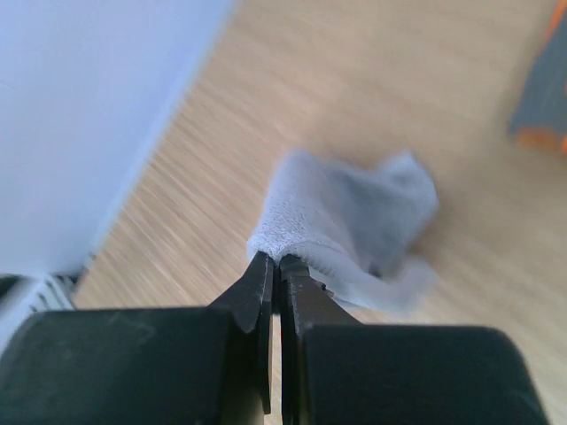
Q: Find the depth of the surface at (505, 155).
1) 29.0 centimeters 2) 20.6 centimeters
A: 1
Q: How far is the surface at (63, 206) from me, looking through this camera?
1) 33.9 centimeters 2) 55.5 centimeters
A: 2
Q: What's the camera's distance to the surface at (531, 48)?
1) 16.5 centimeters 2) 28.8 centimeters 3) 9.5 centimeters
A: 2
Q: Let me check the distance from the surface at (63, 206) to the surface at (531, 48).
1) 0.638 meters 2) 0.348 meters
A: 1
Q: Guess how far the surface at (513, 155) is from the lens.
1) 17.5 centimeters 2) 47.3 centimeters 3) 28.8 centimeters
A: 3
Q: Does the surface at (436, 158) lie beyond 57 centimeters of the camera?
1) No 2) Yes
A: 1
